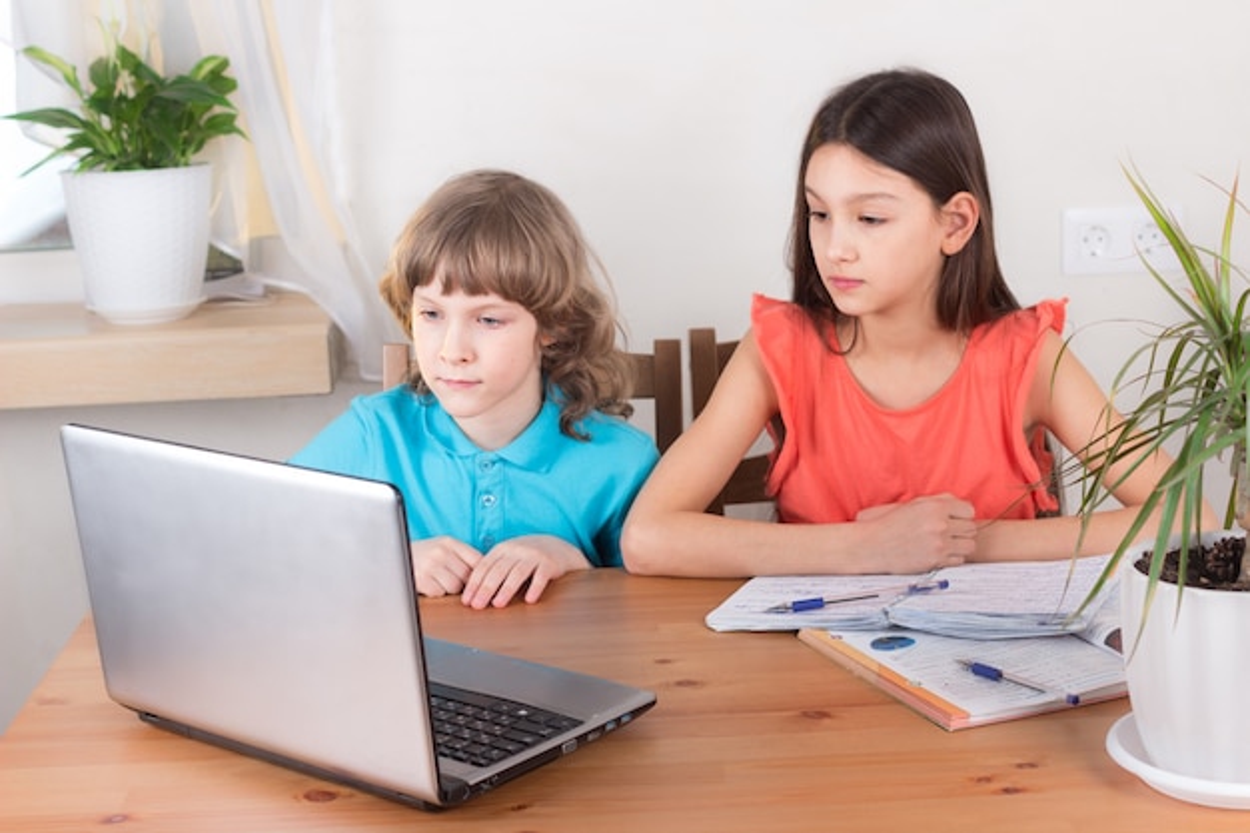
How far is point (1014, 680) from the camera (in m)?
1.297
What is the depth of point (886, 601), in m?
1.471
